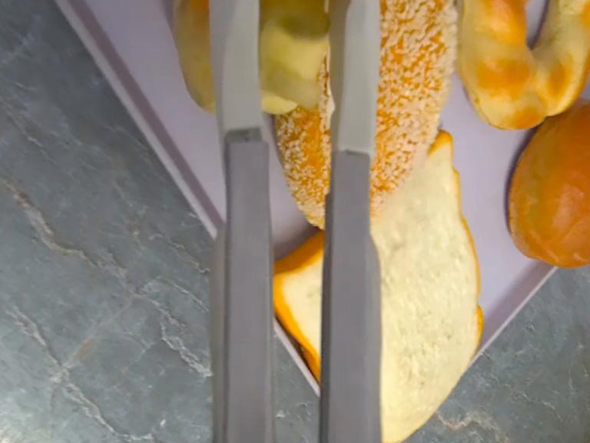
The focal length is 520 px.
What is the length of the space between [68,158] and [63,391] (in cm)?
8.2

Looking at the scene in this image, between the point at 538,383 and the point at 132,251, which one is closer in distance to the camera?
the point at 132,251

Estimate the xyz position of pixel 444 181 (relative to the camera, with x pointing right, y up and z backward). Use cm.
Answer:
(7.1, 1.6, -25.1)

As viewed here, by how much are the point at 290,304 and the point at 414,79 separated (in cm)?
9.3

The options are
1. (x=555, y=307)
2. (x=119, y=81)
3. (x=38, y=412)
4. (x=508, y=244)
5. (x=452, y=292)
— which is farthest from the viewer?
(x=555, y=307)

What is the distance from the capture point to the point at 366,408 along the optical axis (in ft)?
0.248

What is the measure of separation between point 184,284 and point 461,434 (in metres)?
0.253

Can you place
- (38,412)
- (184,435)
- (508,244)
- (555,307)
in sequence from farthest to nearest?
(555,307)
(508,244)
(184,435)
(38,412)

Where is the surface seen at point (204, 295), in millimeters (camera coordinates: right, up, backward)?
(-38, -30, -215)

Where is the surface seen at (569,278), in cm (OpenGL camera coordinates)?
(20.4, -4.1, -38.7)

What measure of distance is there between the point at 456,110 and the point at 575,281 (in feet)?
0.673

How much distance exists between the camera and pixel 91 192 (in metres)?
0.179

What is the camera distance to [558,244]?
0.953 ft

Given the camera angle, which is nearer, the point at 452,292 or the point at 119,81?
the point at 119,81

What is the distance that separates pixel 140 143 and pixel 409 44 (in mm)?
95

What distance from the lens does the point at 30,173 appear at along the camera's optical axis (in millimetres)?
167

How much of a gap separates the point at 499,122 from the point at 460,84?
2.6 cm

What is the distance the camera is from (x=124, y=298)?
0.640ft

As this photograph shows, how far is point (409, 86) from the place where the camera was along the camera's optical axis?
17.4 centimetres

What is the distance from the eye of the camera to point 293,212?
0.724 feet

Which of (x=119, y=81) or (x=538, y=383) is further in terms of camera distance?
(x=538, y=383)

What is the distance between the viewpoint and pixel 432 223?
252 millimetres

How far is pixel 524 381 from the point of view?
0.391 m
